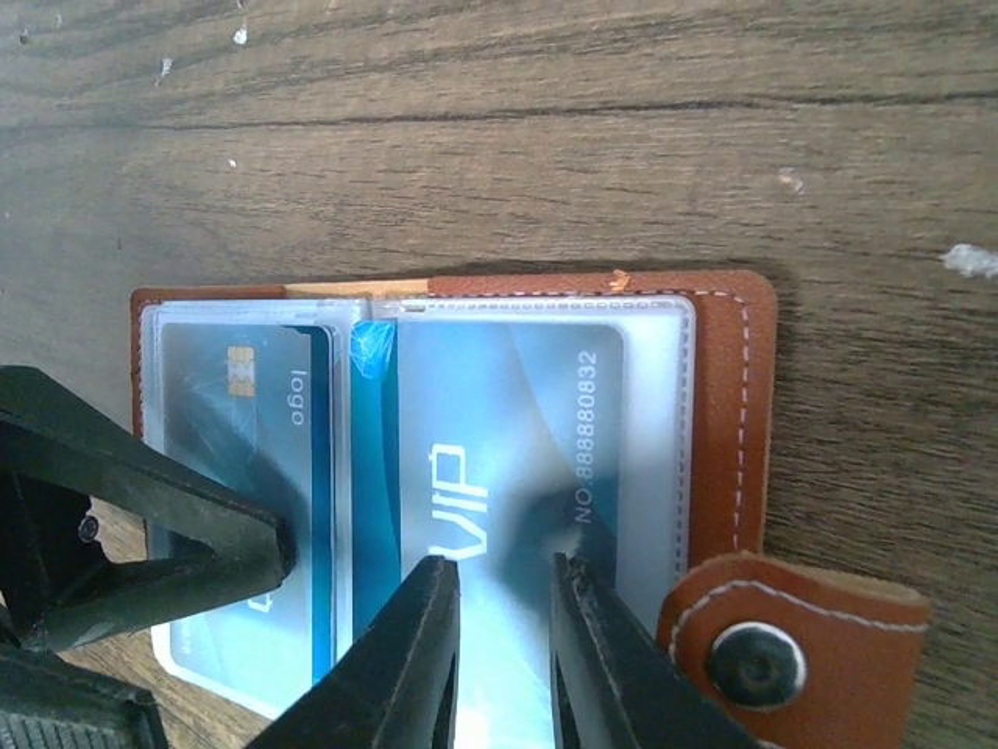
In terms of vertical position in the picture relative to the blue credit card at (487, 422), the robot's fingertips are further down.
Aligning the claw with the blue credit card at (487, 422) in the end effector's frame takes 0.1 inches left and 0.8 inches up.
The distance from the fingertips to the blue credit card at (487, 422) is 1.1 inches.
